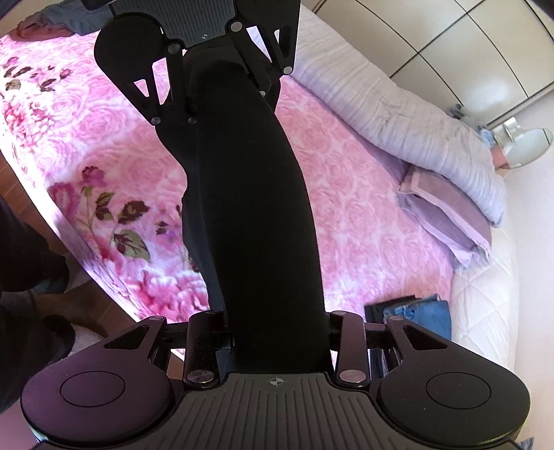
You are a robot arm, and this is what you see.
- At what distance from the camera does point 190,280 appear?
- About 0.428 m.
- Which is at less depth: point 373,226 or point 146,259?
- Point 146,259.
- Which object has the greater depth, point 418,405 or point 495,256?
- Point 495,256.
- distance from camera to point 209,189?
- About 0.097 m.
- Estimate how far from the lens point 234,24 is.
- About 0.109 m.
